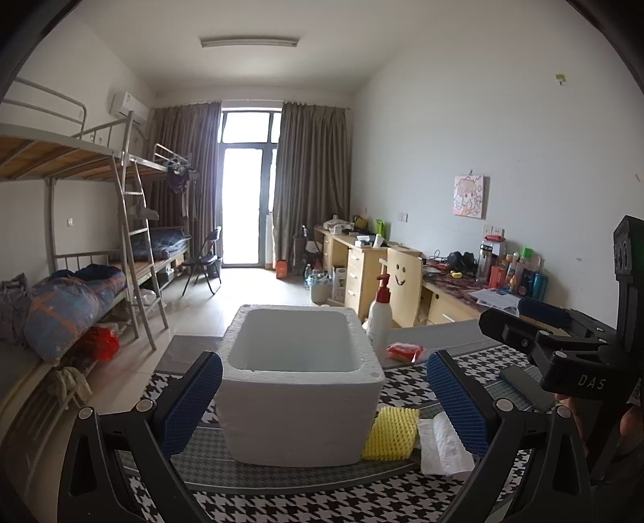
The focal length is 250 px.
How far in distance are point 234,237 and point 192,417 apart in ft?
13.018

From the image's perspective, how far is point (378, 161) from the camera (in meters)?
2.777

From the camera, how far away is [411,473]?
0.242m

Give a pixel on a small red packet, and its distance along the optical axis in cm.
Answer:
(405, 350), 51.2 cm

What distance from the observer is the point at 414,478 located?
233mm

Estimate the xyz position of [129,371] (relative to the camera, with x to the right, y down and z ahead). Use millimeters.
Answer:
(-1332, 621, 1224)

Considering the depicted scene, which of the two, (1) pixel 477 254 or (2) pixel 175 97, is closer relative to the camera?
(1) pixel 477 254

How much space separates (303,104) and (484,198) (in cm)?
326.4

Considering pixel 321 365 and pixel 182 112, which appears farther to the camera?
pixel 182 112

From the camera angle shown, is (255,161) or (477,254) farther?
(255,161)

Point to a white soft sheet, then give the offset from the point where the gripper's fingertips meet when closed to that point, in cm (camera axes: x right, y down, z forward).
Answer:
(443, 447), offset (15.6, 18.3, 11.1)

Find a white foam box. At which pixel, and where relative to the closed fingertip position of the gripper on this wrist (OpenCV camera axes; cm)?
(302,386), offset (-1.9, 6.0, 7.7)

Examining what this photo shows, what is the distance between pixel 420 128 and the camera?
189.0cm

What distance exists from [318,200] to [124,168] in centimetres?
288.1

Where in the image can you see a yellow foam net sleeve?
(389, 433)

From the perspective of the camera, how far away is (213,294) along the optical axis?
273.6cm

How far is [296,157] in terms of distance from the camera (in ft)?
11.331

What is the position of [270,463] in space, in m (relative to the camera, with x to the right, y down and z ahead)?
(-0.068, 0.234, 0.248)

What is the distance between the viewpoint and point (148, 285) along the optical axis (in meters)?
2.278

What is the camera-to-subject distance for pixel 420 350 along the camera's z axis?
512 mm

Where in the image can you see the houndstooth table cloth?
(322, 507)

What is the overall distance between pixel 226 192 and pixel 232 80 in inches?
74.48
